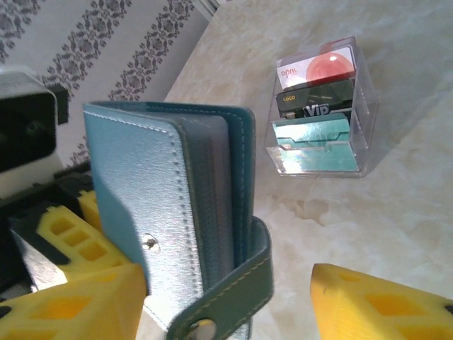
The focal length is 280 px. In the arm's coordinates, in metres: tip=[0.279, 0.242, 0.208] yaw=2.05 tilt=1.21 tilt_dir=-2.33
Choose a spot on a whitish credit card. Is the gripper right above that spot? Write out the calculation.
Whitish credit card: at (311, 68)
Going straight down, the gripper lands at: (392, 331)
Error right in the picture ≈ 0.019 m, ignoring height (the point only appears left of the landing spot because of the viewpoint)
Error up in the picture ≈ 0.240 m
Picture right, in the arm's axes = (cos(yaw), sin(yaw)) = (cos(2.05), sin(2.05)) = (-0.461, 0.887)
Picture up, in the arm's axes = (-sin(yaw), cos(yaw)) = (-0.887, -0.461)
Move = error right × picture right + error up × picture up = 0.019 × (-0.461, 0.887) + 0.240 × (-0.887, -0.461) = (-0.222, -0.094) m
New position = tip + move = (0.279, 0.242) + (-0.222, -0.094) = (0.057, 0.148) m
Distance to move = √((-0.222)² + (-0.094)²) = 0.241 m
Lined up (within 0.02 m)? 0.241 ≥ 0.02, so no
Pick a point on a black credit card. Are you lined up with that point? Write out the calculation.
Black credit card: at (315, 101)
Going straight down, the gripper lands at: (392, 331)
Error right in the picture ≈ 0.008 m, ignoring height (the point only appears left of the landing spot because of the viewpoint)
Error up in the picture ≈ 0.212 m
Picture right, in the arm's axes = (cos(yaw), sin(yaw)) = (cos(2.05), sin(2.05)) = (-0.461, 0.887)
Picture up, in the arm's axes = (-sin(yaw), cos(yaw)) = (-0.887, -0.461)
Move = error right × picture right + error up × picture up = 0.008 × (-0.461, 0.887) + 0.212 × (-0.887, -0.461) = (-0.192, -0.091) m
New position = tip + move = (0.279, 0.242) + (-0.192, -0.091) = (0.087, 0.151) m
Distance to move = √((-0.192)² + (-0.091)²) = 0.212 m
Lined up (within 0.02 m)? 0.212 ≥ 0.02, so no
